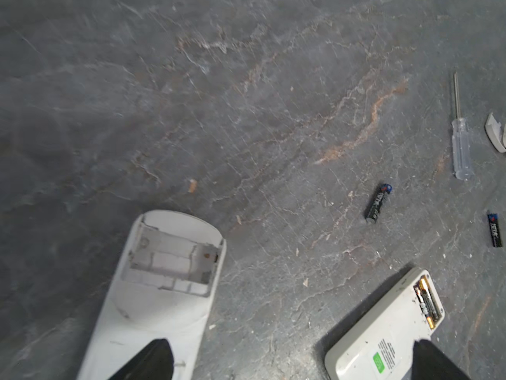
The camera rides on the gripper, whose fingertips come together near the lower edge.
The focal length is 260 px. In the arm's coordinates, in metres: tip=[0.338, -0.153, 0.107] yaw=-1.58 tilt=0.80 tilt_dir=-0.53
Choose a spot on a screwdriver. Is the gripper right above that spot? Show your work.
Screwdriver: at (461, 146)
Going straight down, the gripper lands at: (221, 315)
Error right in the picture ≈ 0.309 m
Error up in the picture ≈ 0.178 m
Picture right, in the arm's axes = (cos(yaw), sin(yaw)) = (cos(-1.58), sin(-1.58)) = (-0.009, -1.000)
Picture up, in the arm's axes = (-sin(yaw), cos(yaw)) = (1.000, -0.009)
Move = error right × picture right + error up × picture up = 0.309 × (-0.009, -1.000) + 0.178 × (1.000, -0.009) = (0.175, -0.311) m
New position = tip + move = (0.338, -0.153) + (0.175, -0.311) = (0.513, -0.464) m
Length of the move = √(0.175² + (-0.311)²) = 0.357 m
Lined up (within 0.02 m)? 0.357 ≥ 0.02, so no
